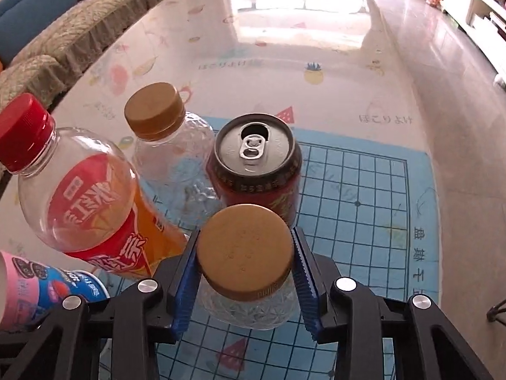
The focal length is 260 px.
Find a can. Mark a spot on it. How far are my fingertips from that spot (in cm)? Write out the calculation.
Where the fingertips would meet: pixel (248, 244), depth ≈ 12.9 cm
Can: pixel (256, 157), depth ≈ 16.6 cm
Ahead = object depth − fingertip depth = 16.6 − 12.9 = 3.7 cm
Right of the fingertips ≈ 0.5 cm
Down from the fingertips ≈ -4.6 cm
Total distance = √(ahead² + right² + down²) = √(3.7² + 0.5² + (-4.6)²) = 5.9 cm
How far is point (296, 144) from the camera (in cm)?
17.3
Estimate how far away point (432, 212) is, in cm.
24.0
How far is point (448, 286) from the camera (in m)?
0.544
